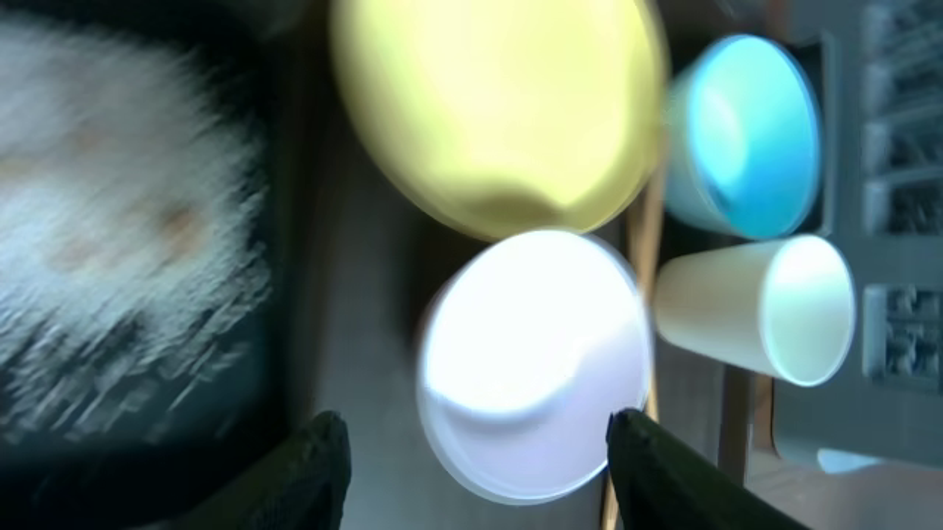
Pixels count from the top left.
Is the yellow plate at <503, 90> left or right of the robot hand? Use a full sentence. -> Horizontally, the yellow plate at <503, 90> is offset from the gripper to the right.
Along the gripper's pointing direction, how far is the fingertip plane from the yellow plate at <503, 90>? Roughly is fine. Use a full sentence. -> The approach-axis offset between the TCP and the yellow plate at <503, 90> is 8 in.
